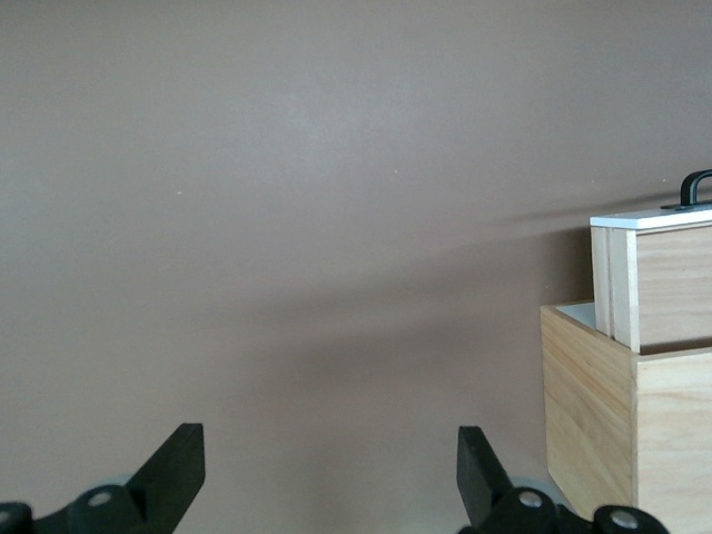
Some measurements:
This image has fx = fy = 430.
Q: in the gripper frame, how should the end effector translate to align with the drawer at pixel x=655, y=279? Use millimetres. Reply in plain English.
Just 323 millimeters right and 28 millimeters up.

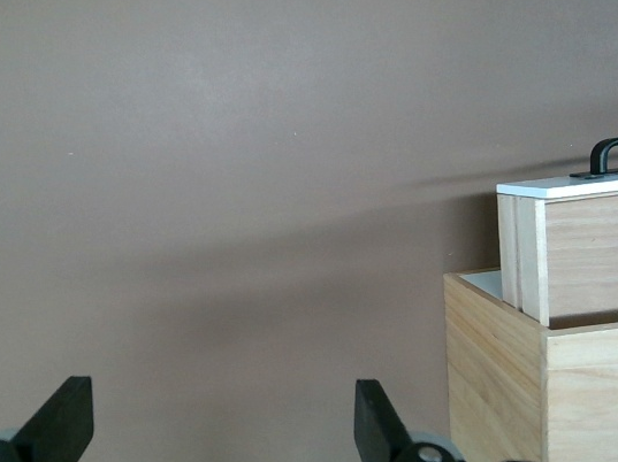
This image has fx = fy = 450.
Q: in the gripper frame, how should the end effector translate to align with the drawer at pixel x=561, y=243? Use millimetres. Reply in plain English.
Just 323 millimeters right and 13 millimeters up.

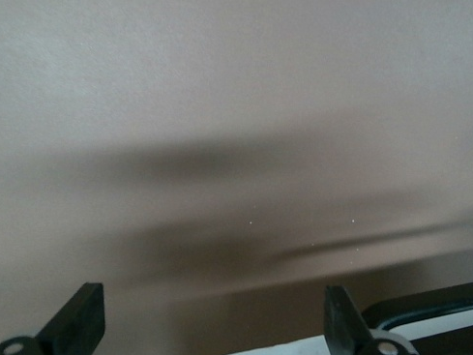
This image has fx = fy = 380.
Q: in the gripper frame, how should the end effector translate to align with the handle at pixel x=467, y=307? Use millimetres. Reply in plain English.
Just 131 millimeters right and 23 millimeters down.

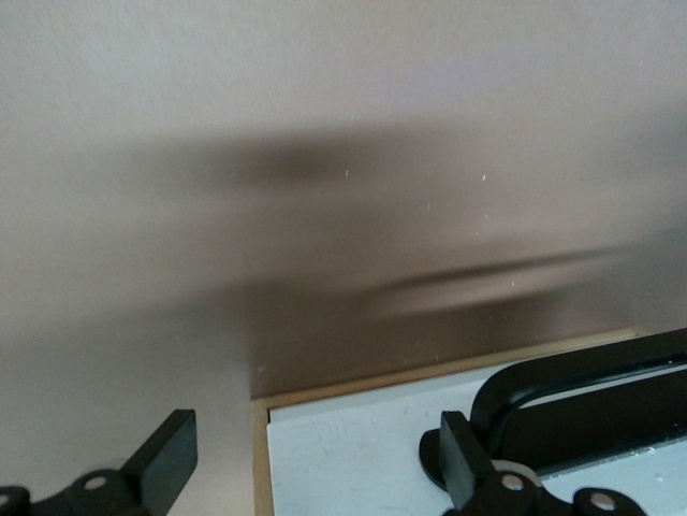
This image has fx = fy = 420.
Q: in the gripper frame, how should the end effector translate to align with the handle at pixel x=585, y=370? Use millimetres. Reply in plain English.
Just 121 millimeters right and 10 millimeters up.

